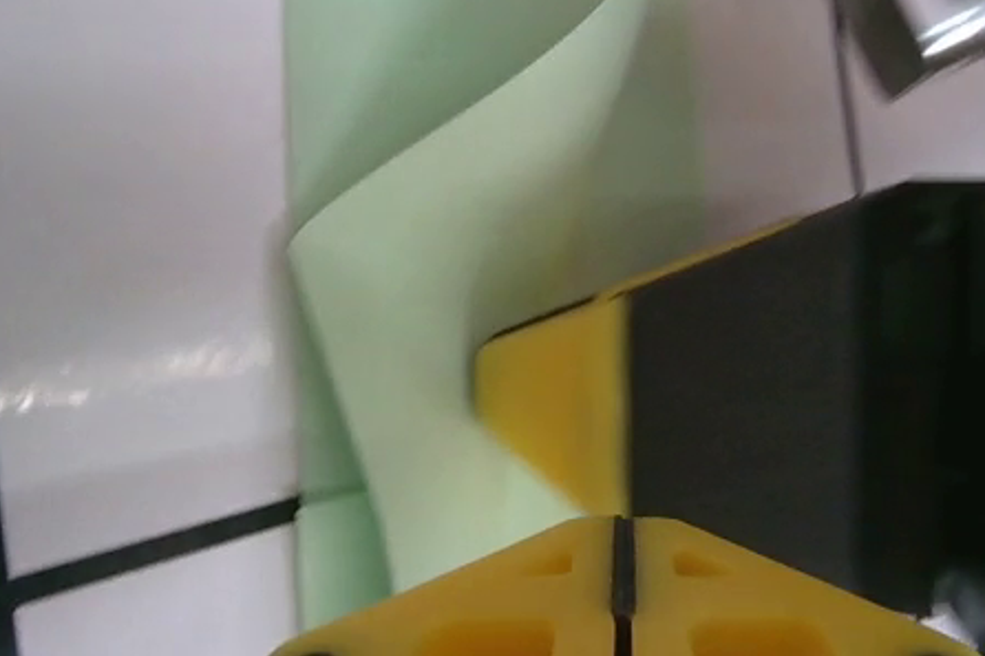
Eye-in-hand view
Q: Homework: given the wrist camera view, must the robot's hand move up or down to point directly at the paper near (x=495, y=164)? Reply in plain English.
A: In the camera picture, the vertical way to aim at the paper is up.
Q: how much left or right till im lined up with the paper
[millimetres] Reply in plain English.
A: The left/right displacement of the paper relative to the tool tip is 24 mm to the left.
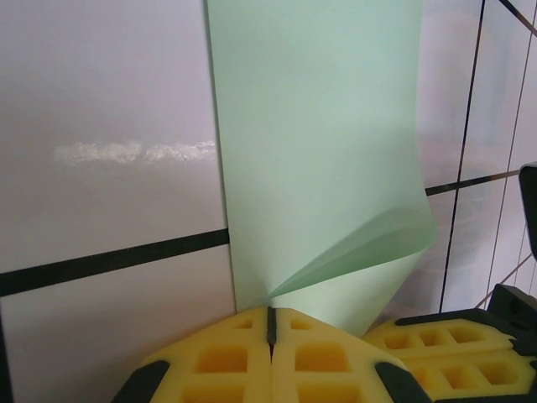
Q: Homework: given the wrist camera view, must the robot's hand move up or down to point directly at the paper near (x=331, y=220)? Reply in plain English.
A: In the camera picture, the vertical way to aim at the paper is up.
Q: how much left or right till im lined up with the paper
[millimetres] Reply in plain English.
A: The left/right displacement of the paper relative to the tool tip is 20 mm to the right.
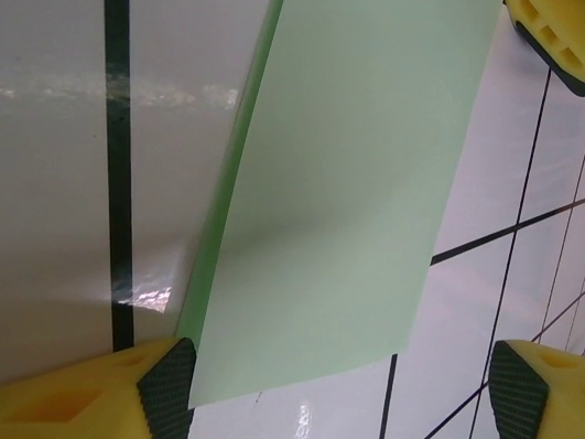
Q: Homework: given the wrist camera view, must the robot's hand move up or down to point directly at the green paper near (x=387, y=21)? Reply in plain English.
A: In the camera picture, the vertical way to aim at the green paper near (x=387, y=21) is up.
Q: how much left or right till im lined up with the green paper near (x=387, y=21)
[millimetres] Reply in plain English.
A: The left/right displacement of the green paper near (x=387, y=21) relative to the tool tip is 12 mm to the right.
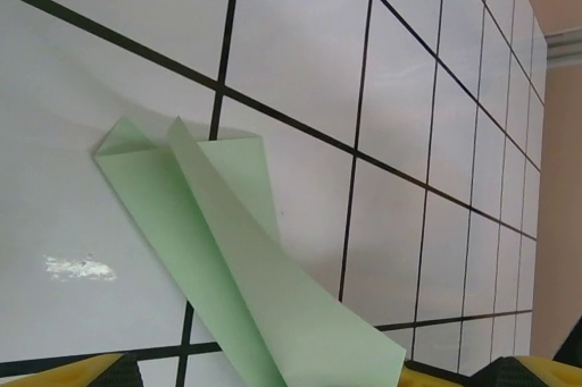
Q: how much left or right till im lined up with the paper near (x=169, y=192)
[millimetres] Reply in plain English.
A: The left/right displacement of the paper near (x=169, y=192) relative to the tool tip is 52 mm to the left.
